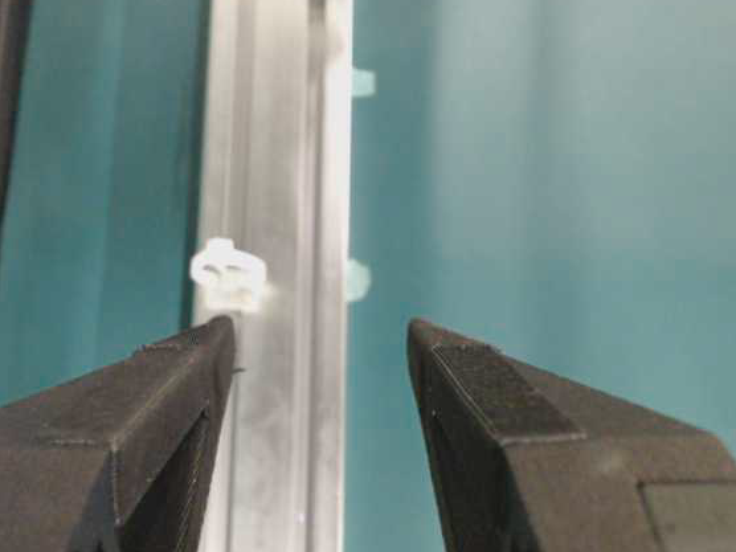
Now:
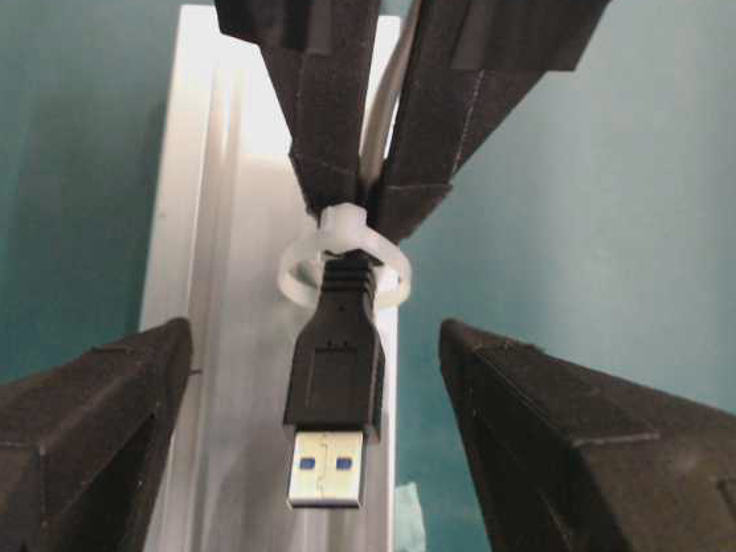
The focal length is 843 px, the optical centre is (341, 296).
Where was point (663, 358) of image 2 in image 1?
out of view
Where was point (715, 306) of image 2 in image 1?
out of view
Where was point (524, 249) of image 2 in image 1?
out of view
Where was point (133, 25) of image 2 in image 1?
out of view
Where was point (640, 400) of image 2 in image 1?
on the gripper
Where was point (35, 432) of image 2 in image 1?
on the gripper
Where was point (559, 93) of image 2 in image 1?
out of view
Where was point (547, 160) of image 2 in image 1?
out of view
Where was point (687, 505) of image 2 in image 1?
on the gripper
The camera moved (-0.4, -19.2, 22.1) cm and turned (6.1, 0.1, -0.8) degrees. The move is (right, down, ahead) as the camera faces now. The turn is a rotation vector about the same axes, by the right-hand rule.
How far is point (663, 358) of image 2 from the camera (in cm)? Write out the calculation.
Same point in image 1: out of view, so can't triangulate
Estimated depth: about 21.3 cm
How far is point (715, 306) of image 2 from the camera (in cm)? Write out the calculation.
Same point in image 1: out of view, so can't triangulate
Estimated depth: about 21.9 cm
